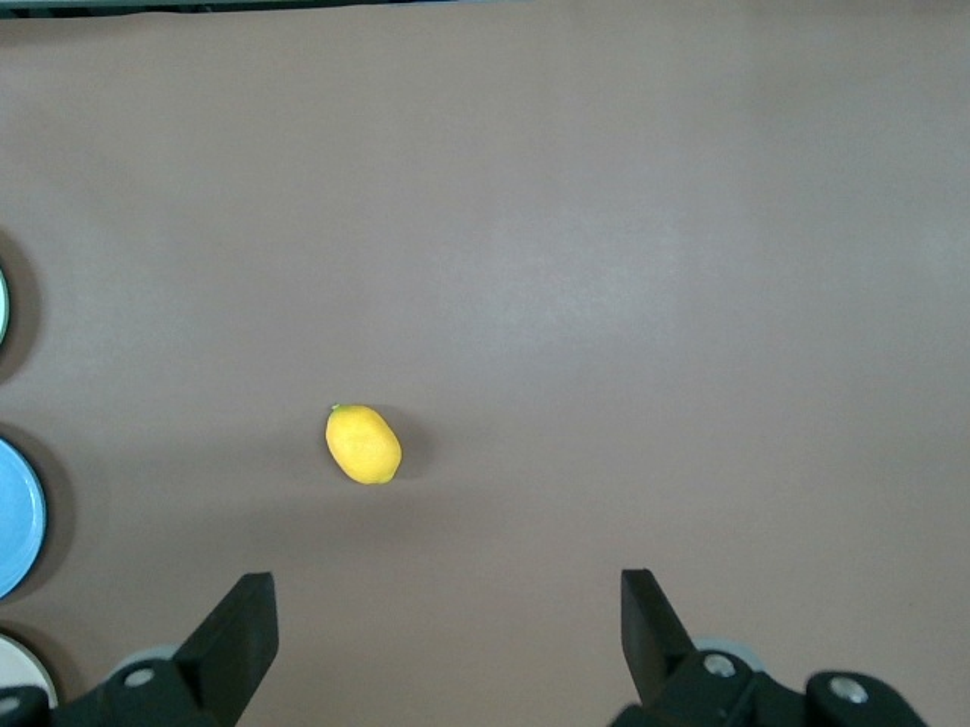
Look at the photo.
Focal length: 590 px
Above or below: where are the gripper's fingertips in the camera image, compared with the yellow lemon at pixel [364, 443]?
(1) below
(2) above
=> (1) below
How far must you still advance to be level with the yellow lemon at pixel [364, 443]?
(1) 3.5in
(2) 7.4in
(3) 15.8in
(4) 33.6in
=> (3) 15.8in
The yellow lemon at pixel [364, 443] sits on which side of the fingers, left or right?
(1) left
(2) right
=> (1) left
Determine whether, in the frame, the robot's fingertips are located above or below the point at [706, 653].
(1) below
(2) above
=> (2) above
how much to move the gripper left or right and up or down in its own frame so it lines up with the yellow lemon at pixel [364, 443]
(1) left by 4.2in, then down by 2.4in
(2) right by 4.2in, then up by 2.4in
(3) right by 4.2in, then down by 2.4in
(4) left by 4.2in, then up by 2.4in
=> (1) left by 4.2in, then down by 2.4in
